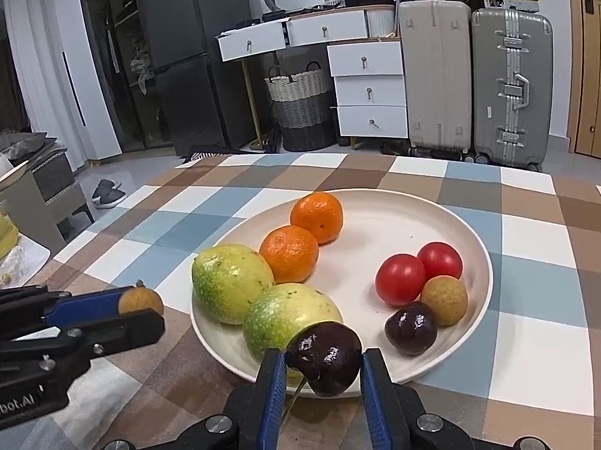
Q: Does reaching the small red tomato at [400, 281] with the camera take a longer move than reaching the dark fruit at [325, 352]?
A: Yes
Q: If this photo were flipped top to bottom, which half would the small red tomato at [400, 281] appear in, right or left?
A: Right
